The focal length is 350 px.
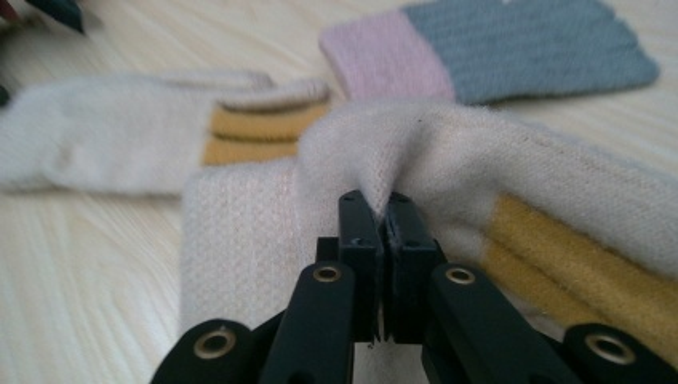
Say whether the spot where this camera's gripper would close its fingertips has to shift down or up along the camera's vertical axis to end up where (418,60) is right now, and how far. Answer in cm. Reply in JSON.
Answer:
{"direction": "up", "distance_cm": 7.7}

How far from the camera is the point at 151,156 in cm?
18.5

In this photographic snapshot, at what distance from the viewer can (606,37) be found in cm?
18.3

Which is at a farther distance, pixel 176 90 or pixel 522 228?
pixel 176 90

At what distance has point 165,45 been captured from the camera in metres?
0.26

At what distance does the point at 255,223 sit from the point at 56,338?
0.10 metres

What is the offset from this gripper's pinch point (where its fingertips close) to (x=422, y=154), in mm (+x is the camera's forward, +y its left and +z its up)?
(12, -21, 22)

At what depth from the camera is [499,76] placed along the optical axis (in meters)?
0.17

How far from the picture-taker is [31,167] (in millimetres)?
192

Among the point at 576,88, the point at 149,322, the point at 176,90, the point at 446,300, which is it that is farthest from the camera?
the point at 176,90

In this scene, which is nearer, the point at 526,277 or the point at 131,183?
the point at 526,277

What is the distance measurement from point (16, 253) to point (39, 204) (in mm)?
30

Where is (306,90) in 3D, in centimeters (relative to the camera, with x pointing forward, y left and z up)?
(19.2, 1.7, 5.7)

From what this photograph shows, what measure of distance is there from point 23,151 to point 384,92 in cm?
20.4

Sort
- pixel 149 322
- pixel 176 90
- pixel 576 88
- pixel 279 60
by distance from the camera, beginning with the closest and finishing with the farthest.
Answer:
1. pixel 149 322
2. pixel 576 88
3. pixel 176 90
4. pixel 279 60

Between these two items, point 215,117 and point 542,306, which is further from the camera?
point 215,117

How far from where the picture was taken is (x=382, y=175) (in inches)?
4.35

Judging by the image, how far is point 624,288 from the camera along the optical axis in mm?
96

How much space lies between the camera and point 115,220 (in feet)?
0.59

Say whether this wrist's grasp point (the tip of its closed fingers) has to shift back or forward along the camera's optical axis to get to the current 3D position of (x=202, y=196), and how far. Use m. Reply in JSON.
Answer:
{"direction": "forward", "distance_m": 0.042}

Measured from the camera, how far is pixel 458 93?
6.61 inches

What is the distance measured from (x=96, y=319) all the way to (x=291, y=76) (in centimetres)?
16.4

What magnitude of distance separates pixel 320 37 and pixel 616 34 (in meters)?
0.16

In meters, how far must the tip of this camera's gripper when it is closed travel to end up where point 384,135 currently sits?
0.03

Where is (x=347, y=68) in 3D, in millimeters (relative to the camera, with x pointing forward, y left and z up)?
(180, -5, 65)

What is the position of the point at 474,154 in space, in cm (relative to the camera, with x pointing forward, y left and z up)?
(11.6, -4.6, 1.3)
